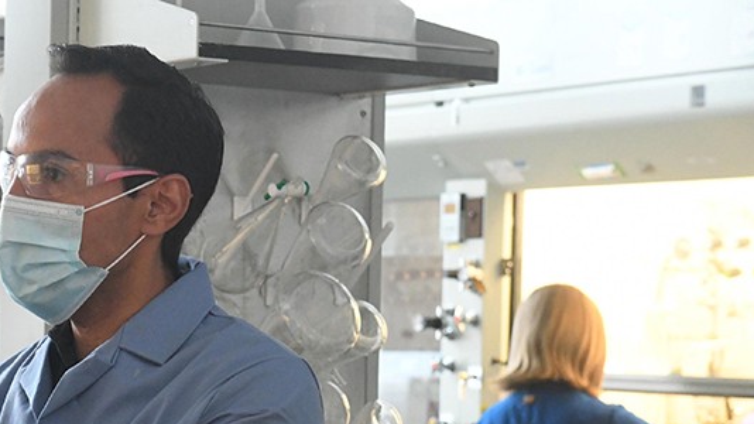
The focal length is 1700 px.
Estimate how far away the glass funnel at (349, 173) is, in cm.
262.9
